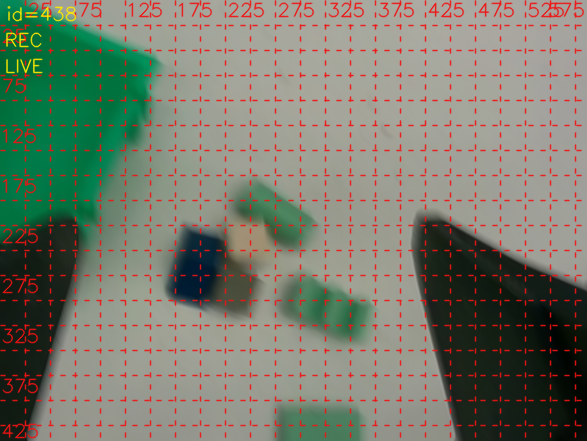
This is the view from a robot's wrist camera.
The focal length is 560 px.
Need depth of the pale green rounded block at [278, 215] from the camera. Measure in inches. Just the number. 16.9
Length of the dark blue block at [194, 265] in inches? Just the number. 2.1
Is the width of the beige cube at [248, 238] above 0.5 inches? Yep.
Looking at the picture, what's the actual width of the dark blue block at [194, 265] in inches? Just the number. 1.2
